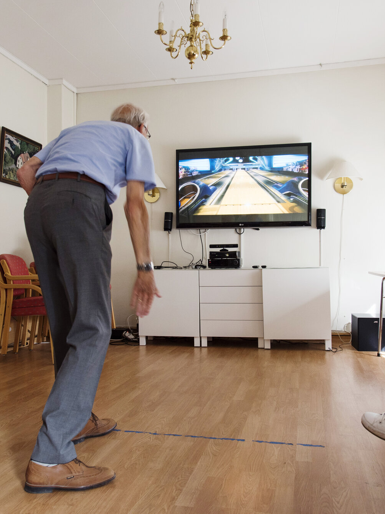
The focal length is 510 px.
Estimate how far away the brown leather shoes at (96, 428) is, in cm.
231.6
